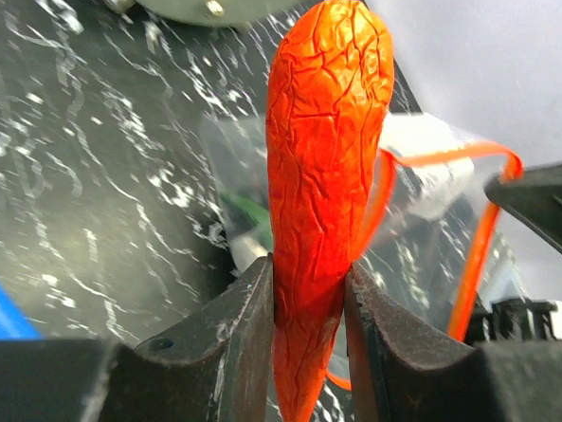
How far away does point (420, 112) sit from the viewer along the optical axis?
752 millimetres

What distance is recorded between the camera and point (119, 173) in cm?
38.3

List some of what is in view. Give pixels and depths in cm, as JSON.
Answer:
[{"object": "red chili", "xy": [327, 124], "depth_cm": 11.0}]

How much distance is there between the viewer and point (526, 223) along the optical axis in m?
0.24

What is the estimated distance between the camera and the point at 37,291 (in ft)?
1.05

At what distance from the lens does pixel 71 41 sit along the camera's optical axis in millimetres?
390

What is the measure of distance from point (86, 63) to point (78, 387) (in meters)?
0.42

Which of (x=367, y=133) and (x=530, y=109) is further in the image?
(x=530, y=109)

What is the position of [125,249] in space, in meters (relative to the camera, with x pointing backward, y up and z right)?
(-0.366, -0.034, -0.134)

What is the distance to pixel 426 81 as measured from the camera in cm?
76.4

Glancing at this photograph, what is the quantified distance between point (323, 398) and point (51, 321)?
280mm

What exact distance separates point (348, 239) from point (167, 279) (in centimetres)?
28.8

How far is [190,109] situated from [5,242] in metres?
0.21

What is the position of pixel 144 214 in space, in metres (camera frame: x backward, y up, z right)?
(-0.386, -0.004, -0.124)

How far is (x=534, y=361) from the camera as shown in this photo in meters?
0.03

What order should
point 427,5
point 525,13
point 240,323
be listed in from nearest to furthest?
point 240,323, point 525,13, point 427,5

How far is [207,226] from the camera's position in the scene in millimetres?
420

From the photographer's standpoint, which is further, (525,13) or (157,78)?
(525,13)
